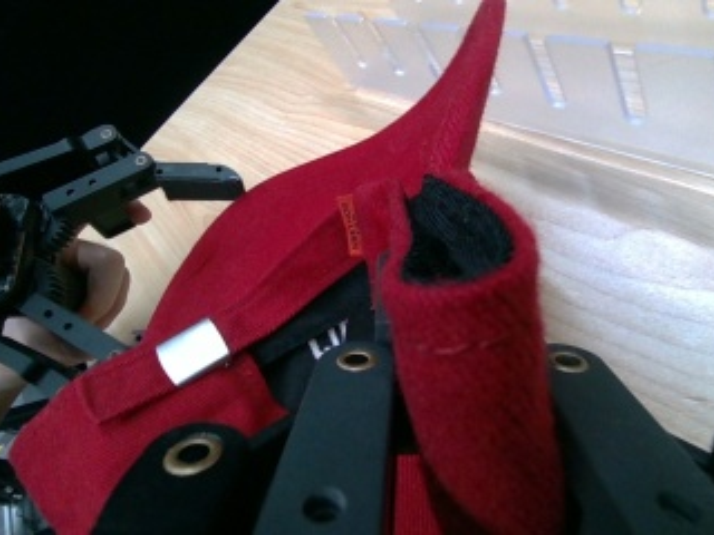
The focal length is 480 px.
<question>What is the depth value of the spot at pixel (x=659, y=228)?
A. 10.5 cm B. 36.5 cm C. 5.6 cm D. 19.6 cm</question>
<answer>D. 19.6 cm</answer>
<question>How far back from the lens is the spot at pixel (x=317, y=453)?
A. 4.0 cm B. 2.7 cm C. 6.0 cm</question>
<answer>C. 6.0 cm</answer>
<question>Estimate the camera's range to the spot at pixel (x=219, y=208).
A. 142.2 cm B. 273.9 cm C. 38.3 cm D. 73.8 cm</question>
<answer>C. 38.3 cm</answer>
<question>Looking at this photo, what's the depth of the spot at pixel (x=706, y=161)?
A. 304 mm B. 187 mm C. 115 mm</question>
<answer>B. 187 mm</answer>
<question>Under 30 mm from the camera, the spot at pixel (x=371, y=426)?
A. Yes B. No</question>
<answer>B. No</answer>
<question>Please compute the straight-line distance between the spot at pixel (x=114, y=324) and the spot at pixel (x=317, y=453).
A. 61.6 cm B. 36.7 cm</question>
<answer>B. 36.7 cm</answer>
